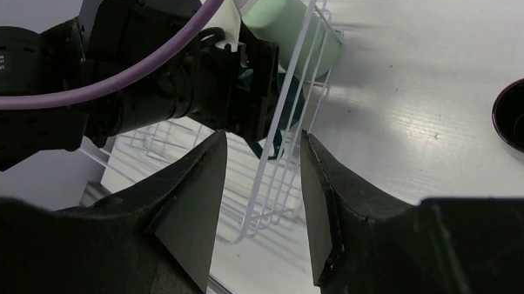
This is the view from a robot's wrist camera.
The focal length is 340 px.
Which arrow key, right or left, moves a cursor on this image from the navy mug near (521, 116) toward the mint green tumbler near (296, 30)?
left
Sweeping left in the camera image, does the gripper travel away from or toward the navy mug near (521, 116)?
away from
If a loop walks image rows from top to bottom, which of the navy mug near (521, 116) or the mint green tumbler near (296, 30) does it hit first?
the mint green tumbler
